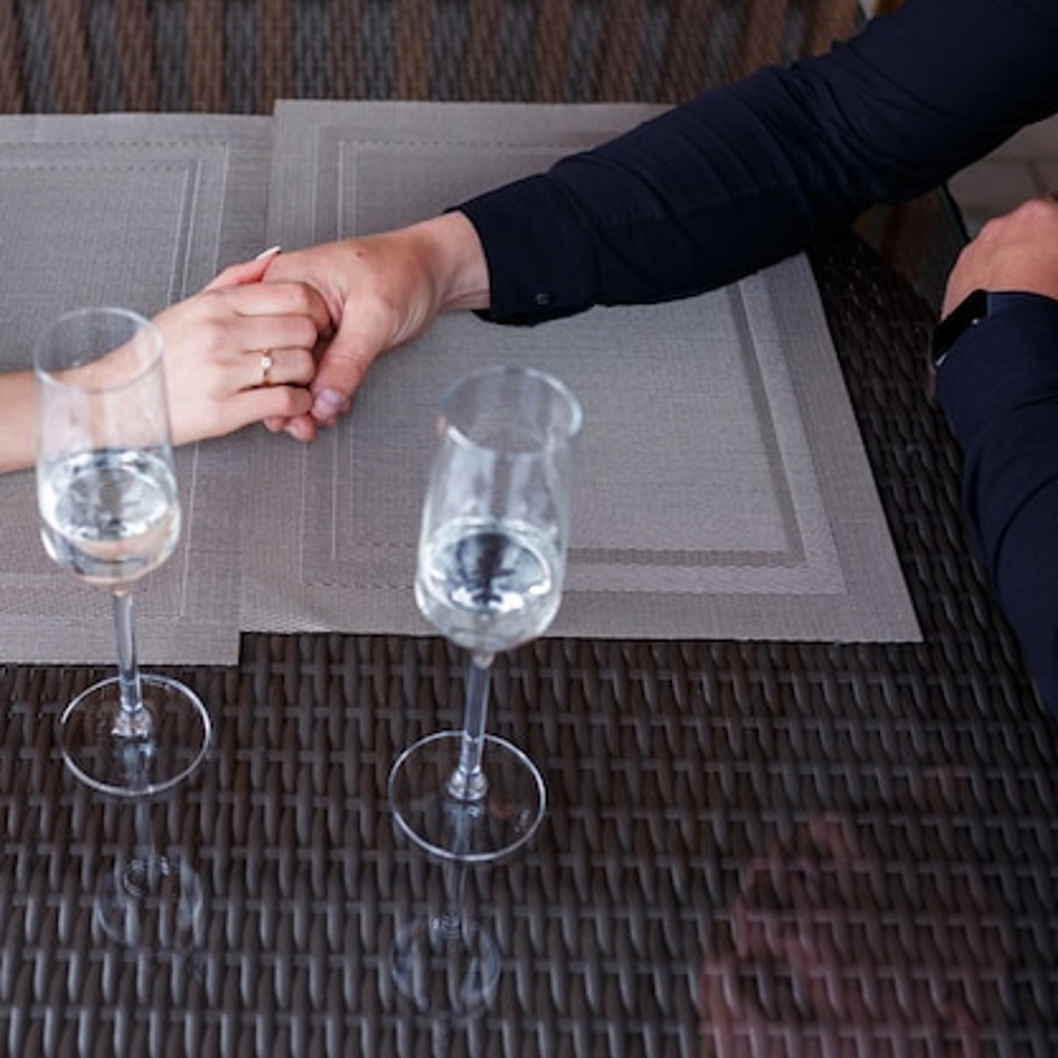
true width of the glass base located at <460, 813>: 0.064 m
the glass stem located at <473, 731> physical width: 0.009 m
